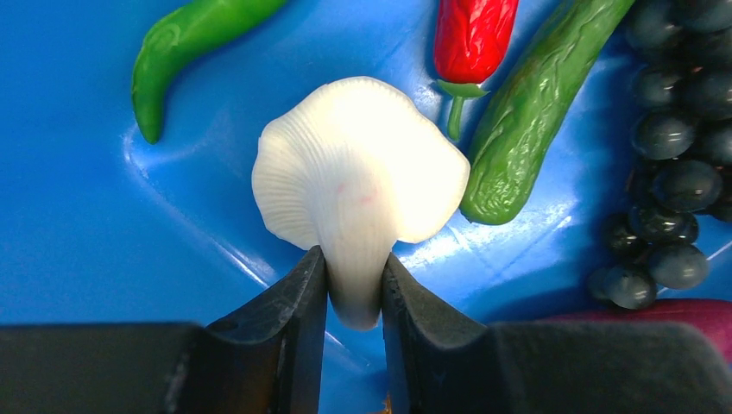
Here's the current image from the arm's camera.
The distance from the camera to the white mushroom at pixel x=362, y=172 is 12.9 centimeters.
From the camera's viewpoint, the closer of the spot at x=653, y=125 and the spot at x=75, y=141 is the spot at x=653, y=125.
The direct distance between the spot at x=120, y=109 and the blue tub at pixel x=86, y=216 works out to 4.8 centimeters.
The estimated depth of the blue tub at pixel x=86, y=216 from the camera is 14.5 centimeters.
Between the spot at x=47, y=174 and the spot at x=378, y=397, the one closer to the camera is the spot at x=47, y=174.
